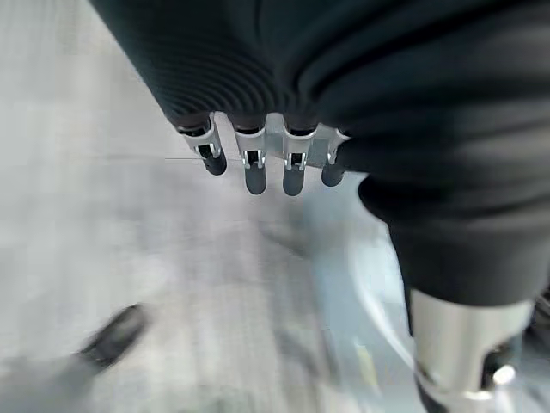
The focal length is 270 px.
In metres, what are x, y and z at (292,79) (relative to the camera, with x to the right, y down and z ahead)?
(0.003, -0.035, 0.065)

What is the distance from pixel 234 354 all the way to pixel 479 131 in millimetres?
566

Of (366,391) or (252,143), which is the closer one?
(252,143)

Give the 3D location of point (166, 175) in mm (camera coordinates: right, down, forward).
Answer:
(-239, -99, 556)

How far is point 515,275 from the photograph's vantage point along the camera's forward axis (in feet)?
0.189

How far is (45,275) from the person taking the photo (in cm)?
44.4

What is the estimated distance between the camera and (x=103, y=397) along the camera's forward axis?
0.435m

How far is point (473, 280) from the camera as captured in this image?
0.061 meters

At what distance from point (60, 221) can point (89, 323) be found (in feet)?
0.604

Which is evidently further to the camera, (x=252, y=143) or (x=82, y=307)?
(x=82, y=307)

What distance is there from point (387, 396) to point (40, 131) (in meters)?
0.773

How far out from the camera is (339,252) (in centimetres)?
50.2

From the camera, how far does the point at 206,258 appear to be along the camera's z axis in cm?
54.9

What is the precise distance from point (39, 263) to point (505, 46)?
0.603 meters

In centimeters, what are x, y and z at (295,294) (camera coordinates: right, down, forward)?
(3.2, 16.2, 60.2)

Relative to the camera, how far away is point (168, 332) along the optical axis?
0.494 m

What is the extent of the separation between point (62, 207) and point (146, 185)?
142 millimetres

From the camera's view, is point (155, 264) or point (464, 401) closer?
point (464, 401)

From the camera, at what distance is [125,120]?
0.551 m

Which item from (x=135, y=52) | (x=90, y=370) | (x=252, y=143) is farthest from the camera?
(x=90, y=370)

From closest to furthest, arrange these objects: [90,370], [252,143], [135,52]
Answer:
1. [135,52]
2. [252,143]
3. [90,370]

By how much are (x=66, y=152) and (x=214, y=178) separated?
0.889ft

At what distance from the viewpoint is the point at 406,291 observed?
0.078m
